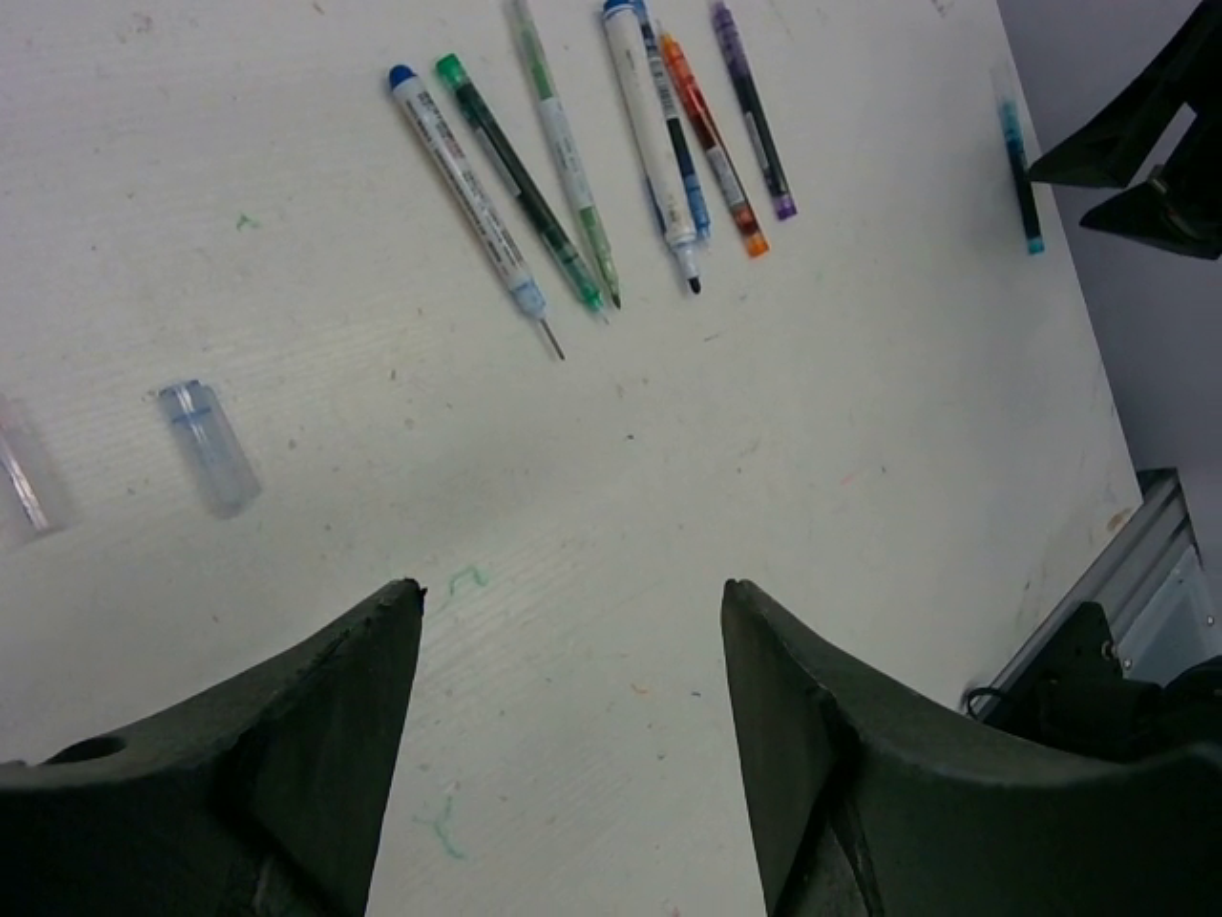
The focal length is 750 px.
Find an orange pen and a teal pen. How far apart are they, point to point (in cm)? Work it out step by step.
Orange pen: pixel (680, 75), depth ≈ 35.9 cm
Teal pen: pixel (472, 106), depth ≈ 29.4 cm
Offset across the image ≈ 9.9 cm
Depth offset = 35.9 - 29.4 = 6.5 cm
Distance = √(offset across the image² + depth offset²) = √(9.9² + 6.5²) = 11.8 cm
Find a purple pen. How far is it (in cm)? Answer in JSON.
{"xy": [760, 144], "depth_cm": 38.8}
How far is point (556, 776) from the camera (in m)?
0.30
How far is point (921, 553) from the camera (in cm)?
44.2
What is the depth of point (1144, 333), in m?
0.61
